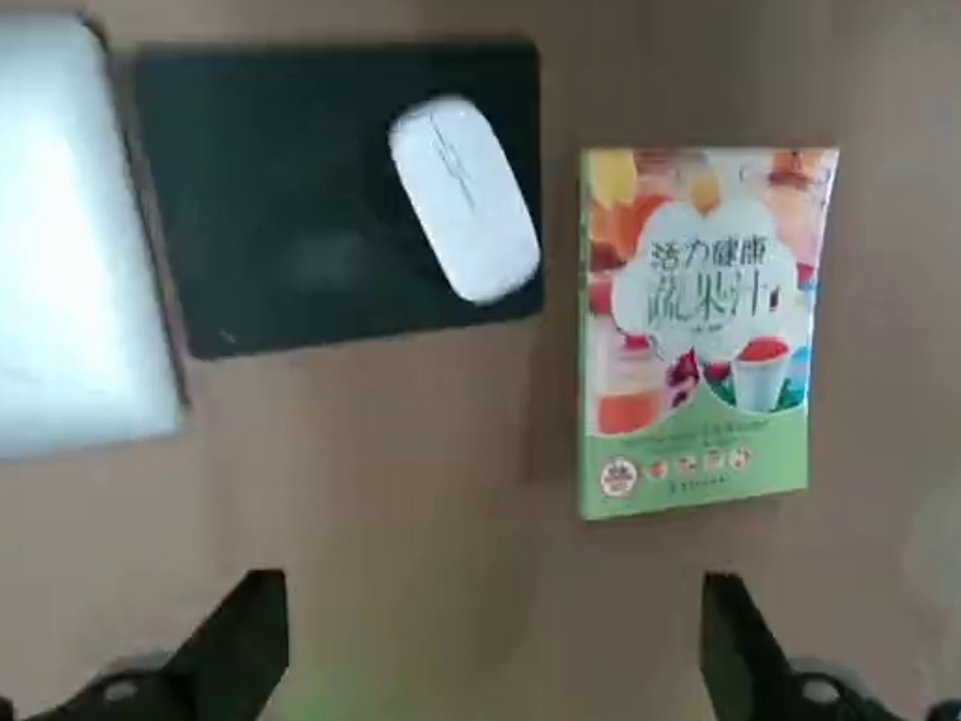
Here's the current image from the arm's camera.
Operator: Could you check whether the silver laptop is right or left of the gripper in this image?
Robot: left
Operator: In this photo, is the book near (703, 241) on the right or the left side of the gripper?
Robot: right
